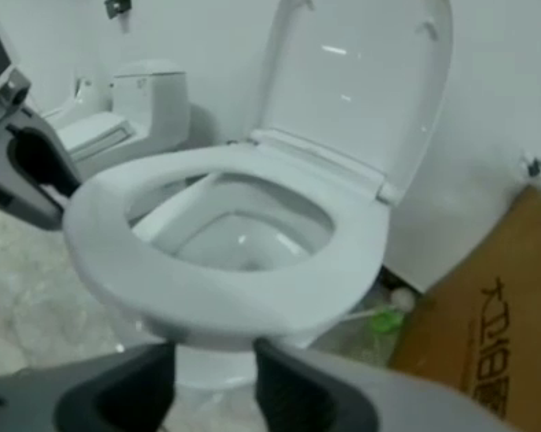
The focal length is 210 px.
Question: Work out how far the spot at pixel (157, 95) is from the camera's viewpoint. Tell me briefly.
Answer: It's about 658 millimetres away.

Question: Work out how far the spot at pixel (360, 354) is from the camera's viewpoint. Tell me briefly.
Answer: It's about 621 millimetres away.

Question: Work out how far the spot at pixel (61, 335) is from the camera's viewpoint. Tell me briefly.
Answer: It's about 394 millimetres away.

Question: Work out how far the spot at pixel (313, 122) is from the camera's viewpoint. Tell me briefly.
Answer: It's about 491 millimetres away.

Question: Work out how far the spot at pixel (67, 329) is from the camera's viewpoint. Tell me briefly.
Answer: It's about 418 millimetres away.

